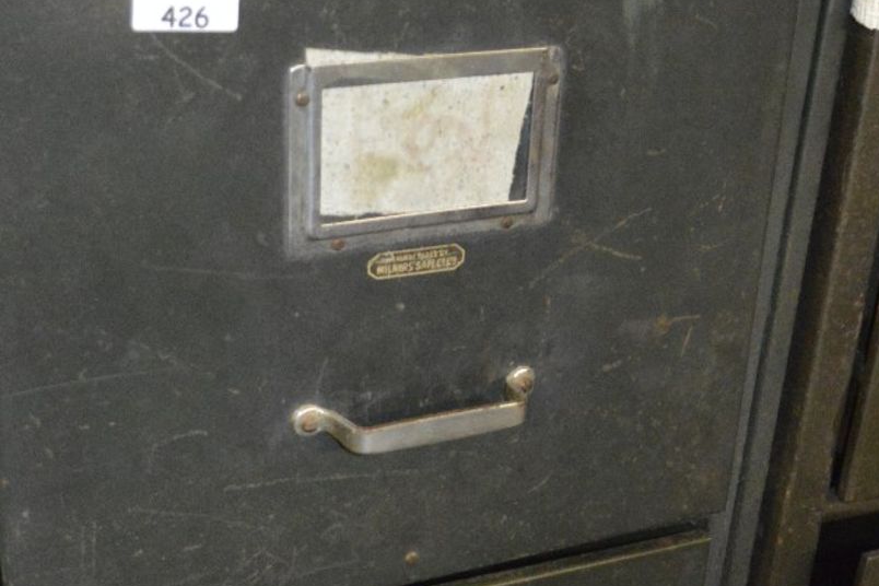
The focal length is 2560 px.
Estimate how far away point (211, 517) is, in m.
1.28
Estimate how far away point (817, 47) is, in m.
1.34
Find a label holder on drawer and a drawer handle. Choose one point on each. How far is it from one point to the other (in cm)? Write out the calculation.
Label holder on drawer: pixel (421, 141), depth ≈ 124.0 cm
Drawer handle: pixel (422, 422), depth ≈ 129.2 cm
Gap across the image ≈ 13.2 cm
Depth gap = 129.2 - 124.0 = 5.2 cm
Straight-line distance = √(gap across the image² + depth gap²) = √(13.2² + 5.2²) = 14.2 cm
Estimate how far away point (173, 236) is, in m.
1.20
